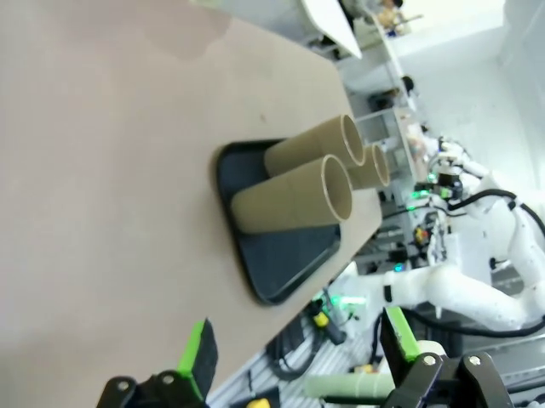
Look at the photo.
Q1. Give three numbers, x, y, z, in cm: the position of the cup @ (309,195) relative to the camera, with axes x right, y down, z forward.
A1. (4.3, -1.5, 35.8)

